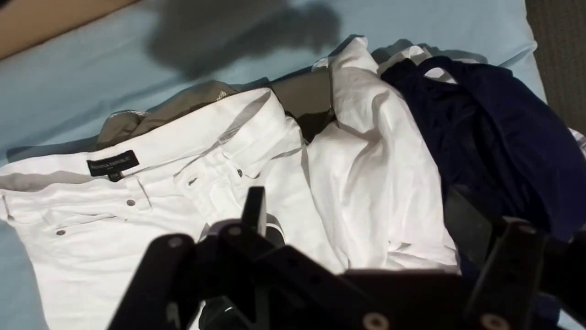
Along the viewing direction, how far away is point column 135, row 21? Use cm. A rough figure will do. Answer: about 37 cm
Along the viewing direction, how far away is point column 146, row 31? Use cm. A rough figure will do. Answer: about 38 cm
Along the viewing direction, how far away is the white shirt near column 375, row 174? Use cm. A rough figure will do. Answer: about 35 cm
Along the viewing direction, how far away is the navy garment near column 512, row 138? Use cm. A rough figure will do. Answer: about 36 cm
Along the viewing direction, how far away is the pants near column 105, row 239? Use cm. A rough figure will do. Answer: about 44 cm
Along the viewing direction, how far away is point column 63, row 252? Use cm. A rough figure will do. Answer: about 44 cm
